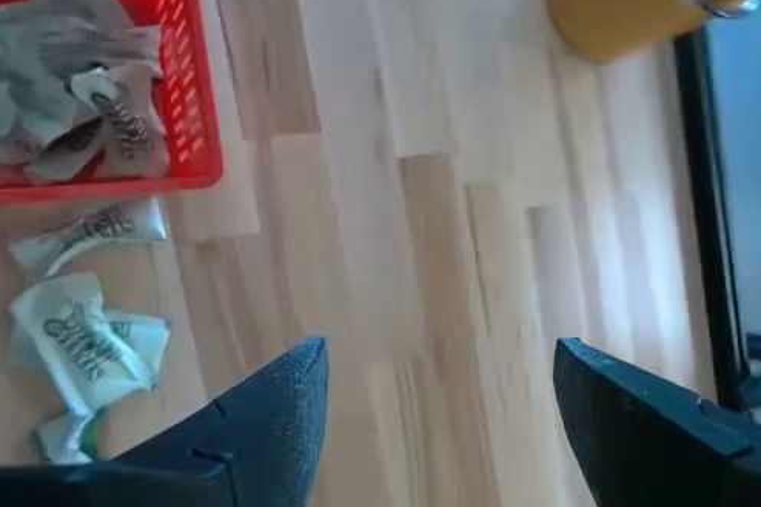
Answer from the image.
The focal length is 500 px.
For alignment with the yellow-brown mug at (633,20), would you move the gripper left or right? Right
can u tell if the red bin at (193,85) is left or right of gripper Left
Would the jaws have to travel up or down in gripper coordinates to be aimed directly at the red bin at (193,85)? Up
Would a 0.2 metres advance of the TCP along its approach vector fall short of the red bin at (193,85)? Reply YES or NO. NO
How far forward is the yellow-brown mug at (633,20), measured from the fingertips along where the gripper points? 26.0 centimetres
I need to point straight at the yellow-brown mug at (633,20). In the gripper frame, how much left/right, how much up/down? Right 13.8 centimetres and up 9.5 centimetres
